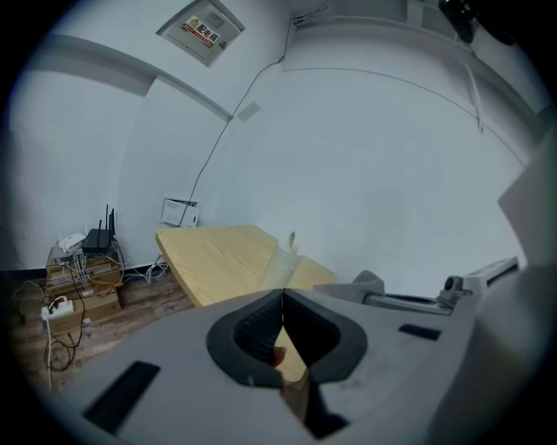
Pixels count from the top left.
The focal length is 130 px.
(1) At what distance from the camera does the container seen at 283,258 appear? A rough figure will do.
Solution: 24 centimetres
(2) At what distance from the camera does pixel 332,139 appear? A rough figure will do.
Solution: 64 centimetres
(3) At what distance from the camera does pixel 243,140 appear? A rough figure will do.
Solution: 95 centimetres
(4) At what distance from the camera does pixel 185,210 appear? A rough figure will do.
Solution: 89 centimetres
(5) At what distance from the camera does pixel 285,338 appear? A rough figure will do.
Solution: 23 centimetres
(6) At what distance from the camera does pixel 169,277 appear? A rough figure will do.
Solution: 90 centimetres
